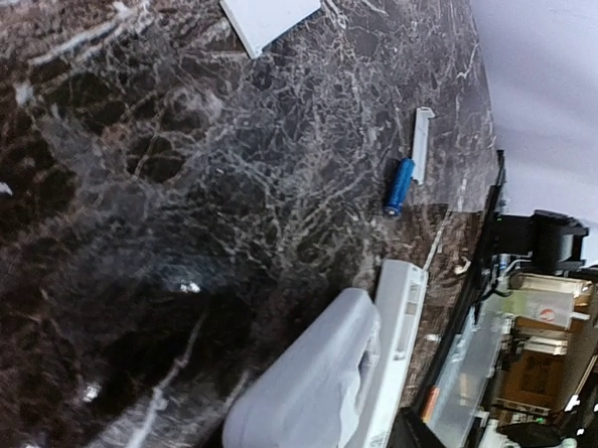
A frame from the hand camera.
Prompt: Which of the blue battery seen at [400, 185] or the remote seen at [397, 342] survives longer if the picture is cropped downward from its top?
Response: the remote

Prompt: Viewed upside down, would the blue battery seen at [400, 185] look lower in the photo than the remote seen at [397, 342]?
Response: yes

